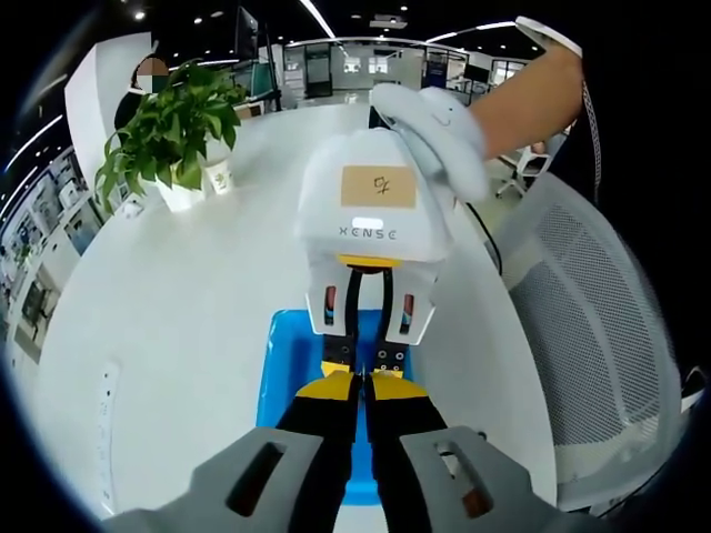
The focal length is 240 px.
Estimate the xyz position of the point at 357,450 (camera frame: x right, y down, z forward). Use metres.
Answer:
(-0.002, 0.163, 0.163)

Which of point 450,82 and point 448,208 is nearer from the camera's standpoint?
point 448,208

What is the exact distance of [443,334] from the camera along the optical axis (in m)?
0.245

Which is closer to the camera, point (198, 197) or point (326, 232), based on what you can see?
point (326, 232)

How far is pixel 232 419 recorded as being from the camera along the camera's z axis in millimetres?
177

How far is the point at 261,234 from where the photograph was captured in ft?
1.190

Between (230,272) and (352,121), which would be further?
(352,121)

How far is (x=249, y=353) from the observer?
229mm

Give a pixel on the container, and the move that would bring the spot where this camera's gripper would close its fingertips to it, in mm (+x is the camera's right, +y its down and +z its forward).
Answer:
[287, 355], offset (-76, 29, 100)

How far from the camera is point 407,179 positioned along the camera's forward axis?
7.5 centimetres

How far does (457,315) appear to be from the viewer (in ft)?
0.855

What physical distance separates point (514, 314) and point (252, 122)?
1482mm

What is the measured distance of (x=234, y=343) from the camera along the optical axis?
236 millimetres

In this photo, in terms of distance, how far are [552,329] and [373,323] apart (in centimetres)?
24.4

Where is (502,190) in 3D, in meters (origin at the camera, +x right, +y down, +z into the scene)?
(1.383, -0.751, 1.874)

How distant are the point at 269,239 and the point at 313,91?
604.6 cm

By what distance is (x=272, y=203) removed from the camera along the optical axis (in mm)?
426

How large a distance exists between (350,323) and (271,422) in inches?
4.46
